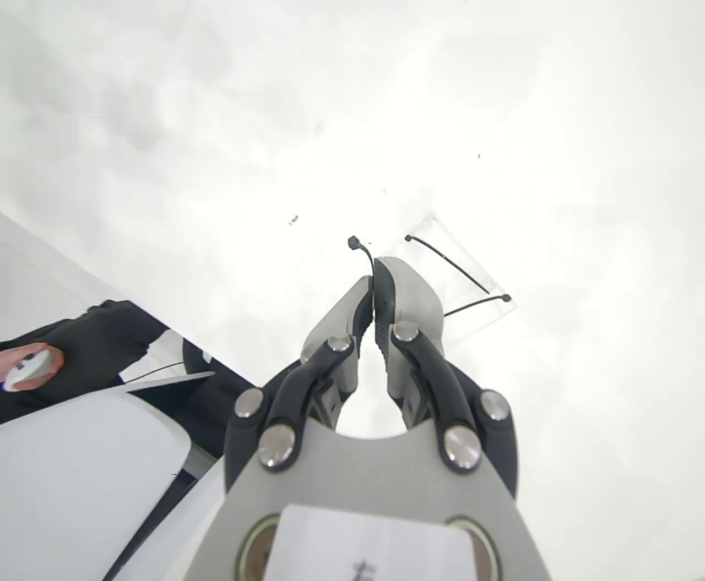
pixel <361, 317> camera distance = 104 mm
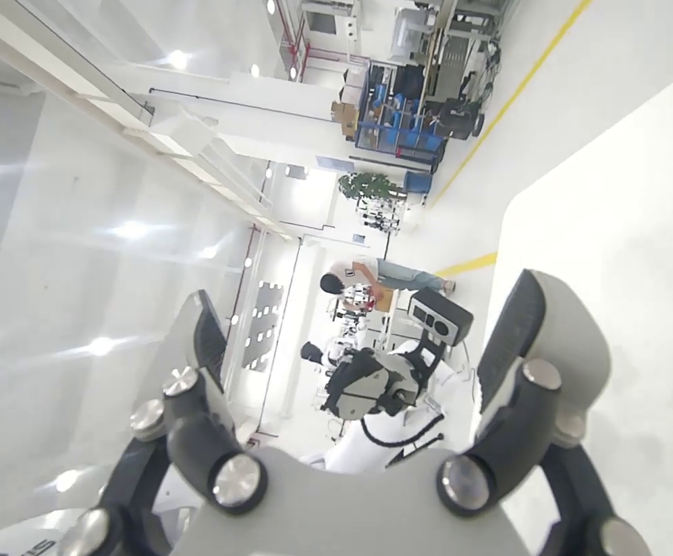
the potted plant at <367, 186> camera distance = 5799 mm
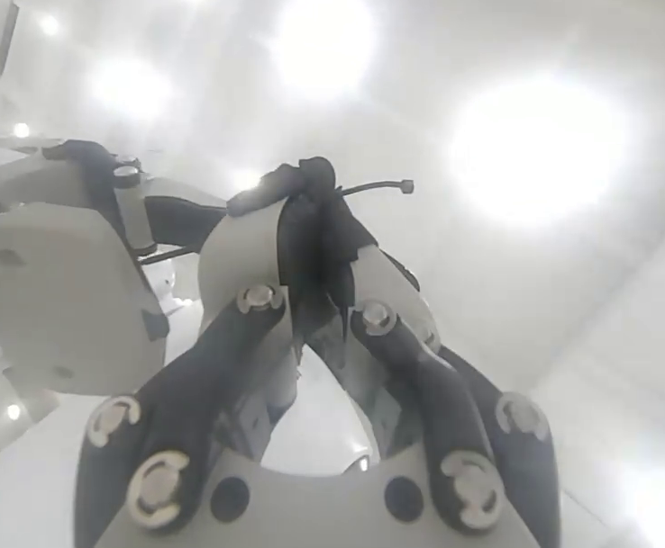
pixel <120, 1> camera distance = 4076 mm
